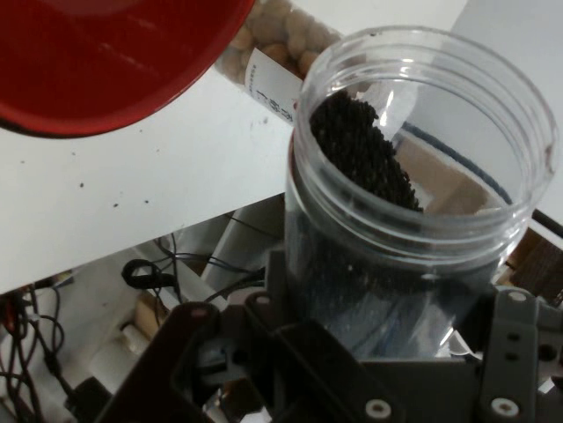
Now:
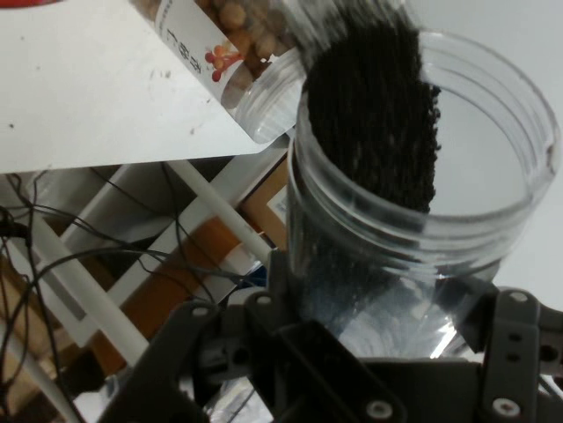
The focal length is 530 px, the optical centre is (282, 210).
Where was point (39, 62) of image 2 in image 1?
[159, 143]
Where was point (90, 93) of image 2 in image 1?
[203, 156]
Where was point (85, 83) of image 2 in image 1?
[198, 149]
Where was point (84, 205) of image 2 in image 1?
[216, 243]
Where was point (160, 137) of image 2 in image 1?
[269, 175]
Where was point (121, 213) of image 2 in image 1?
[249, 244]
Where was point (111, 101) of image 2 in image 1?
[222, 158]
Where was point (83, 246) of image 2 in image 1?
[221, 281]
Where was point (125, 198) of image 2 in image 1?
[249, 230]
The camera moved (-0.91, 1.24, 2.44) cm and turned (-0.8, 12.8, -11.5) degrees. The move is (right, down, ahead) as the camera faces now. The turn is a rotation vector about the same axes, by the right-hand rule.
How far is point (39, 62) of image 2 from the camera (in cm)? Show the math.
Same point in image 1: (159, 143)
Lens distortion: small
With the camera's turn undone = (159, 143) rotated by (0.8, -12.8, 11.5) degrees = (44, 92)
Shift in y = 92 - 62 = 30 px
Pixels from centre = 92 - 210 = -118 px
Depth = (focal length * move down - pixels from centre * move ahead) / shift = (530 * 1.24 - (-118) * 2.44) / 30 = (657.2 - (-287.92)) / 30 = 945.12 / 30 = 31.5 cm
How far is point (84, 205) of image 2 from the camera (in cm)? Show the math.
Same point in image 1: (216, 243)
Lens distortion: small
With the camera's turn undone = (216, 243) rotated by (0.8, -12.8, 11.5) degrees = (86, 210)
Shift in y = 210 - 205 = 5 px, too small to triangulate
Estimated depth ≈ 156.0 cm
